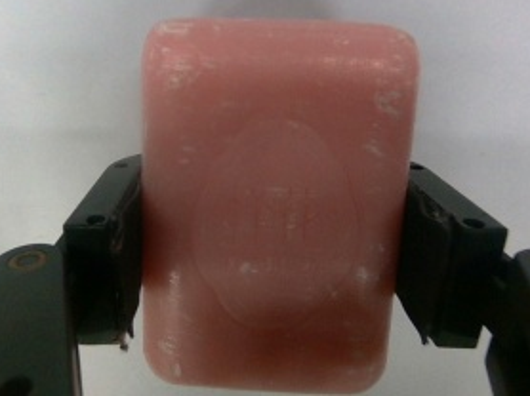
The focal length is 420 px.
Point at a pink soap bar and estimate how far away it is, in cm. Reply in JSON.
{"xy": [279, 98], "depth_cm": 6.5}
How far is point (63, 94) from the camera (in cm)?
11.2
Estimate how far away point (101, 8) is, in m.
0.11
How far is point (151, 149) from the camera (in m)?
0.07
